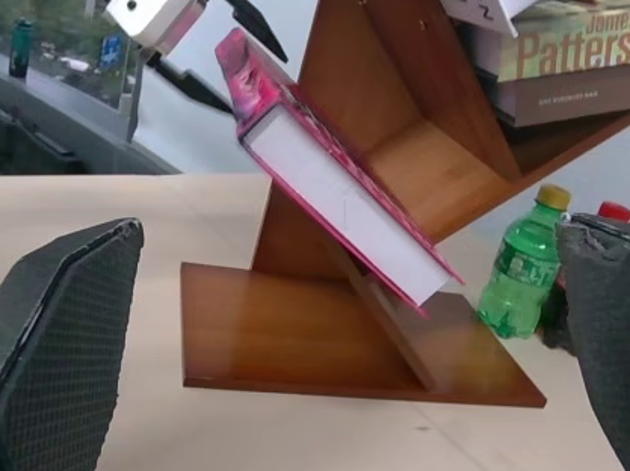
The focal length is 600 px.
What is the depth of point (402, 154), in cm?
51.7
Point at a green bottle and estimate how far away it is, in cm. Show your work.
Pixel: (525, 283)
Edge pixels: (501, 337), (554, 184)
Size in pixels = √((554 − 501)² + (337 − 184)²) = 162 px
True size ≈ 15.4 cm
Depth = focal length × true size / size in pixels = 600 × 15.4 / 162 = 57.0 cm
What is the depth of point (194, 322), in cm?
46.4
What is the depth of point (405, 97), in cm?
54.5
